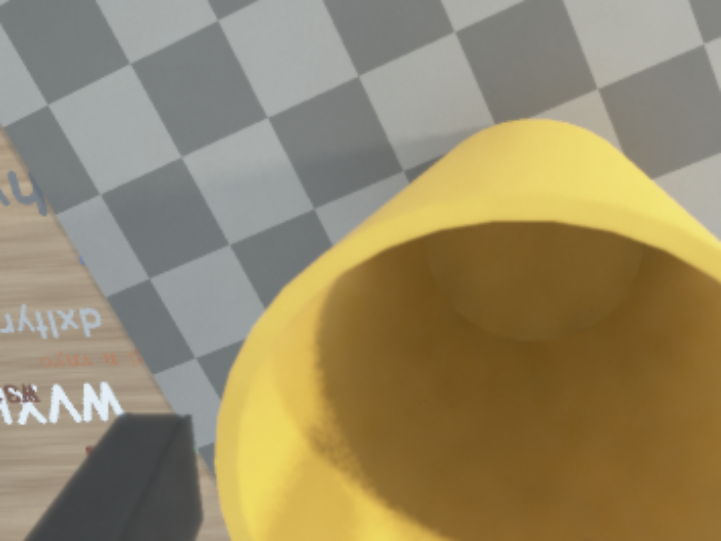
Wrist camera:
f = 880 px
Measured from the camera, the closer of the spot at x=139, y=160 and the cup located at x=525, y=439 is the cup located at x=525, y=439.
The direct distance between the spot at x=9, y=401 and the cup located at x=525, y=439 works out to 0.149 meters.
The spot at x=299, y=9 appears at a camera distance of 0.197 meters.
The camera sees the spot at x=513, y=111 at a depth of 0.195 meters.
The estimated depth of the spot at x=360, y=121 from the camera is 0.203 meters.
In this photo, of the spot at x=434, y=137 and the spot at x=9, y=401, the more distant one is the spot at x=9, y=401.
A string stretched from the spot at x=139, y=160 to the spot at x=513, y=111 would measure 0.090 meters.
